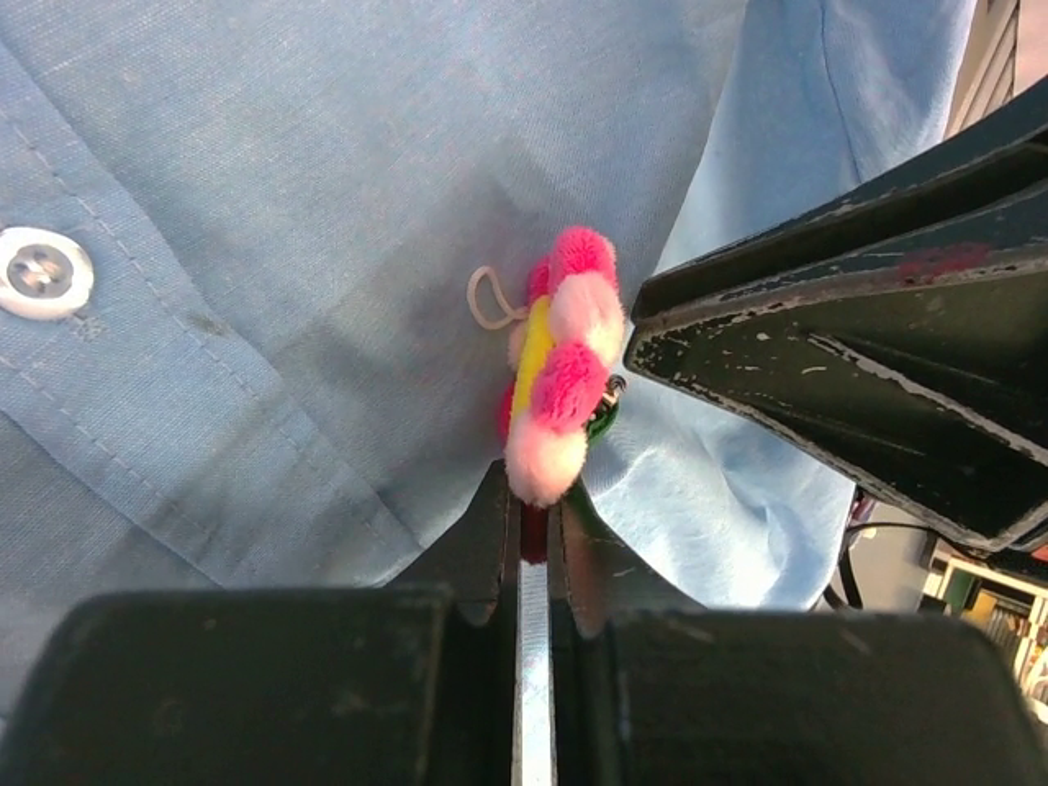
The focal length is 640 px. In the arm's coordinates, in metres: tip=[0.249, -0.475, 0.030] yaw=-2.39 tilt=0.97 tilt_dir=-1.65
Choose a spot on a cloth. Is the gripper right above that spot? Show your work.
Cloth: at (285, 180)
Going straight down, the gripper lands at: (513, 467)
Error right in the image ~ -0.051 m
Error up in the image ~ 0.065 m
Image right, in the arm's axes = (cos(yaw), sin(yaw)) = (cos(-2.39), sin(-2.39)) = (-0.731, -0.683)
Image up, in the arm's axes = (-sin(yaw), cos(yaw)) = (0.683, -0.731)
Move = error right * image right + error up * image up = -0.051 * (-0.731, -0.683) + 0.065 * (0.683, -0.731) = (0.082, -0.013) m
New position = tip + move = (0.249, -0.475) + (0.082, -0.013) = (0.331, -0.488) m
Distance to move = sqrt(0.082**2 + (-0.013)**2) = 0.083 m
Lined up (within 0.02 m)? 0.083 >= 0.02, so no
